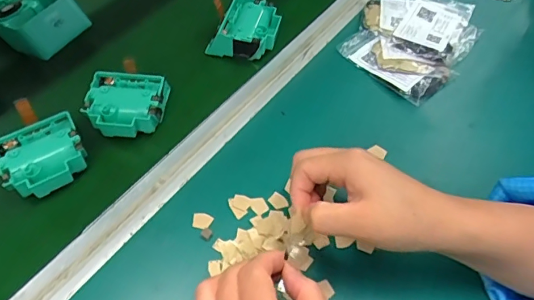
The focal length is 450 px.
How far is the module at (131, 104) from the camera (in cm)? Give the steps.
Edges: (79, 108), (165, 108)
Actual span ≈ 8.9 cm
Span in the image = 165 − 79 = 86 px
Depth = focal length × actual span / span in the image = 450 × 8.9 / 86 = 46.6 cm
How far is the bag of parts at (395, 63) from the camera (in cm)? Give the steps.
Edges: (341, 44), (439, 91)
Actual span ≈ 12.9 cm
Span in the image = √((439 − 341)² + (91 − 44)²) = 109 px
Depth = focal length × actual span / span in the image = 450 × 12.9 / 109 = 53.3 cm
